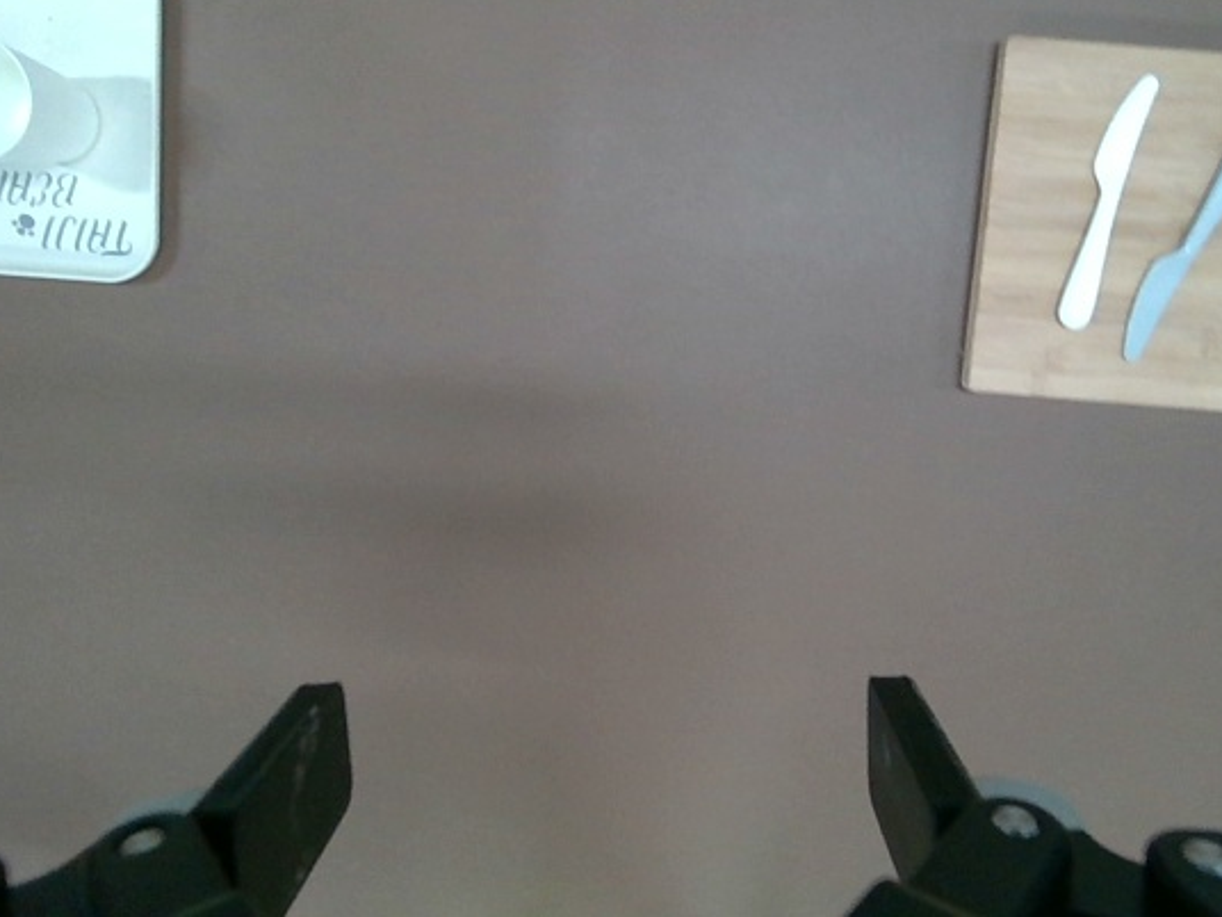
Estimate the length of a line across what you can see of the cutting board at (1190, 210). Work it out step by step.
True size ~ 23.7 cm
Endpoints: (1175, 405), (1203, 52)
Size in pixels = sqrt((1203 - 1175)**2 + (405 - 52)**2) = 354 px
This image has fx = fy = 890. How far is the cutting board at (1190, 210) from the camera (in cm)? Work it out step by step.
Distance = focal length * true size / size in pixels = 890 * 23.7 / 354 = 59.6 cm
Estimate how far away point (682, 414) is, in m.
0.62
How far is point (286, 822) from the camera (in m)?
0.12
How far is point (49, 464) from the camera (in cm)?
62.6
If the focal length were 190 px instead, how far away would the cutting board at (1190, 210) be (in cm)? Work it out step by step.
Distance = focal length * true size / size in pixels = 190 * 23.7 / 354 = 12.7 cm
